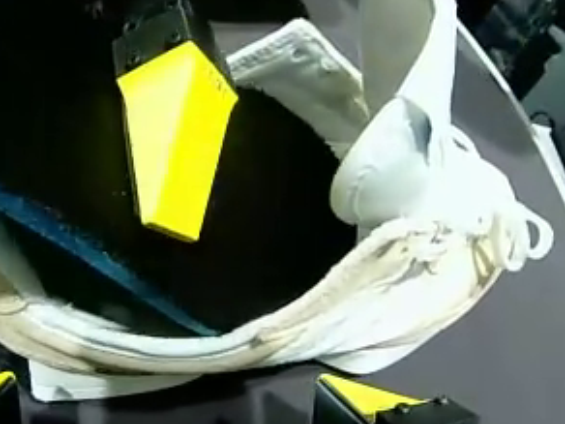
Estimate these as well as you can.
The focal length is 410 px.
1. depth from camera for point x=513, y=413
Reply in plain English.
It's roughly 21.8 cm from the lens.
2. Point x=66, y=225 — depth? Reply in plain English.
About 6.1 cm from the camera.
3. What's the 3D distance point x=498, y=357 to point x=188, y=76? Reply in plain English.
25.7 cm or so.
